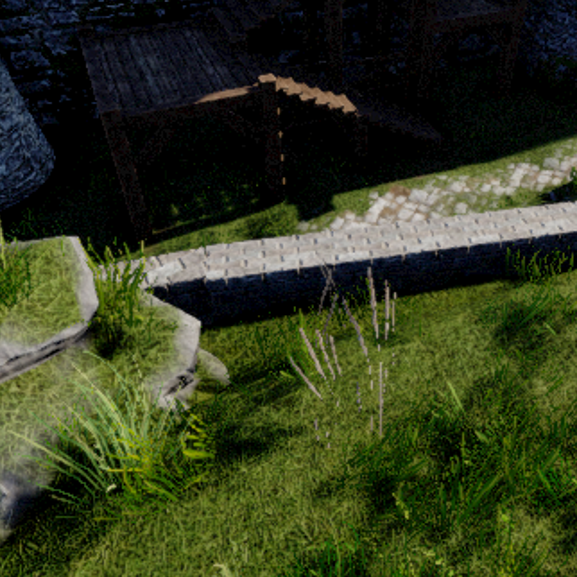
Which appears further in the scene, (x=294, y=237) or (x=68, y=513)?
(x=294, y=237)

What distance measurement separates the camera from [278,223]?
43.3 feet

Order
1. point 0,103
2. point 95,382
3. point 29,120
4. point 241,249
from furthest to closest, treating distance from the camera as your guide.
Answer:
point 29,120
point 0,103
point 241,249
point 95,382

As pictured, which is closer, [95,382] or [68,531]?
[68,531]

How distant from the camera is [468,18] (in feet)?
45.2

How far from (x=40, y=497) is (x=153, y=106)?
8088 millimetres

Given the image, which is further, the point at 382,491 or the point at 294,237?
the point at 294,237

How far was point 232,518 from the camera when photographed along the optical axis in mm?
4480

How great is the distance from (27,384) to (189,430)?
1.20 meters

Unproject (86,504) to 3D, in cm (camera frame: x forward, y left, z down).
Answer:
(458, 129, 139)

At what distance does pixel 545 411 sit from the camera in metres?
4.81

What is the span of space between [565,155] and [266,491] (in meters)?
13.1

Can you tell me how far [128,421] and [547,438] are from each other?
3.16 meters

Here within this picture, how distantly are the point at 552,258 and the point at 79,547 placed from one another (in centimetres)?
515

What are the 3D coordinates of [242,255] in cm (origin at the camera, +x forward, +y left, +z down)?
(628, 43, -40)

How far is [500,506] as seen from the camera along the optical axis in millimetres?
4226

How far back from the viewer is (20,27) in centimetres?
1418

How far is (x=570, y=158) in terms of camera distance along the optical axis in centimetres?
1387

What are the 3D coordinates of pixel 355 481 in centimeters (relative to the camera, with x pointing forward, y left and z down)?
(458, -55, 138)

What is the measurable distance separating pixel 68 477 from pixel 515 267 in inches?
187

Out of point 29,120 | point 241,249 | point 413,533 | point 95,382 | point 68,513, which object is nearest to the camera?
point 413,533

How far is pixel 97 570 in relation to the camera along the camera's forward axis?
14.3 feet

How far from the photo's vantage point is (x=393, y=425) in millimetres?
4634
